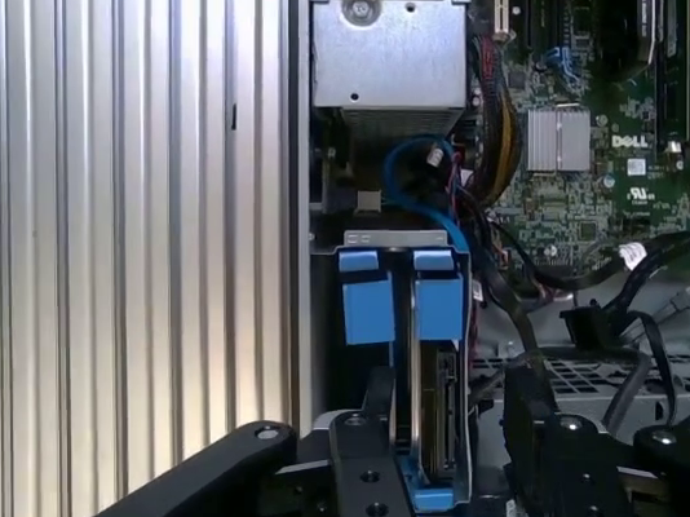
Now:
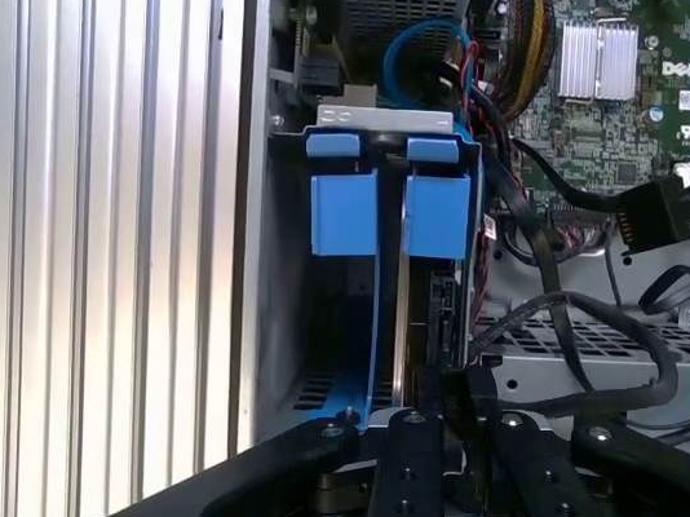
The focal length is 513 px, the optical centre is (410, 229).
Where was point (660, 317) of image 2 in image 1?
[624, 349]
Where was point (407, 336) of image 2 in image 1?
[421, 399]
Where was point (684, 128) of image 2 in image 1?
[633, 190]
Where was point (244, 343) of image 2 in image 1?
[300, 417]
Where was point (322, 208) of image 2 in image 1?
[351, 308]
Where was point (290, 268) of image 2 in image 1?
[320, 344]
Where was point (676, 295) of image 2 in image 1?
[634, 330]
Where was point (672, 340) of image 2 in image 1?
[632, 372]
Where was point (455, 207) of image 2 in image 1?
[452, 301]
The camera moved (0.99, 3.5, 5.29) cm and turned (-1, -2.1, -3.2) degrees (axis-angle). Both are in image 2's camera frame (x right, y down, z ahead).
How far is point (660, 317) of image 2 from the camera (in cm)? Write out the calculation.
In image 1: (624, 349)
Lens distortion: small
Corrected for the turn = (624, 349) rotated by (1, 2.1, 3.2) degrees = (639, 354)
Disparity in y = 354 - 317 = 37 px
Pixels from centre = 354 - 229 = 125 px
Depth = (focal length * move down - pixels from centre * move ahead) / disparity = (513 * 3.5 - 125 * 5.29) / 37 = (1795.5 - 661.25) / 37 = 1134.25 / 37 = 30.7 cm
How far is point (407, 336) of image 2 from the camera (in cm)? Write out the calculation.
In image 1: (421, 399)
Lens distortion: small
Corrected for the turn = (421, 399) rotated by (1, 2.1, 3.2) degrees = (430, 390)
Disparity in y = 390 - 336 = 54 px
Pixels from centre = 390 - 229 = 161 px
Depth = (focal length * move down - pixels from centre * move ahead) / disparity = (513 * 3.5 - 161 * 5.29) / 54 = (1795.5 - 851.69) / 54 = 943.81 / 54 = 17.5 cm
